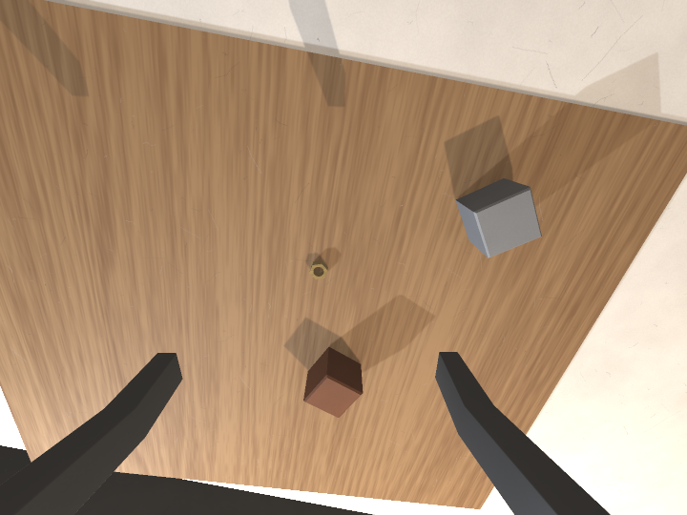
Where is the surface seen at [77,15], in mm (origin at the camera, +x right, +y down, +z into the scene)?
(-118, -107, 132)

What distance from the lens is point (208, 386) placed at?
0.728 feet

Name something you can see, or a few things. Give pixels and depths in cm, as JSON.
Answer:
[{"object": "cube", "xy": [333, 382], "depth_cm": 18.3}, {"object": "nut", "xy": [317, 274], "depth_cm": 18.1}]

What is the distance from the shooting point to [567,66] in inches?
5.52

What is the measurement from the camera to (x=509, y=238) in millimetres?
145

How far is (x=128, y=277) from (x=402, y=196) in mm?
174

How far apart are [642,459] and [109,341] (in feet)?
1.435

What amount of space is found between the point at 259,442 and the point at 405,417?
0.123 meters

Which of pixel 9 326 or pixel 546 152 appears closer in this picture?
pixel 546 152

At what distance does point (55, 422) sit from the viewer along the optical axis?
23.9 cm

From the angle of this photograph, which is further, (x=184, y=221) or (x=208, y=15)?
(x=184, y=221)

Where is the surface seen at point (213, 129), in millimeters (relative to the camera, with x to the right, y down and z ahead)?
(-66, -65, 150)

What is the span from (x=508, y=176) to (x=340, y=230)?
0.312ft

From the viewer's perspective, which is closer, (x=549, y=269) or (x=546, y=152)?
(x=546, y=152)

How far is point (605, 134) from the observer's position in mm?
151

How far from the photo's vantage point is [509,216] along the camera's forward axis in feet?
0.461

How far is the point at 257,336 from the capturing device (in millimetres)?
203

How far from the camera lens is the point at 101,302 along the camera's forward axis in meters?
0.192
